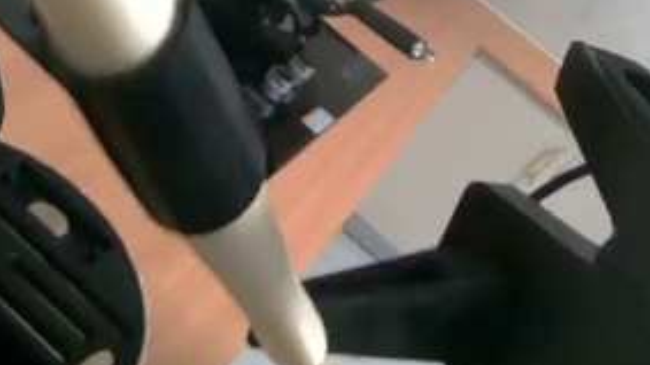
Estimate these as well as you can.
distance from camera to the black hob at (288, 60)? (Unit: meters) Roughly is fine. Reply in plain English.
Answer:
1.06 m or so.
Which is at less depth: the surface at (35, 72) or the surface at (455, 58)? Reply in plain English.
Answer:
Looks like the surface at (35, 72).
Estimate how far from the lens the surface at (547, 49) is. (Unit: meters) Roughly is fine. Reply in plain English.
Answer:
The surface at (547, 49) sits about 2.11 m away.
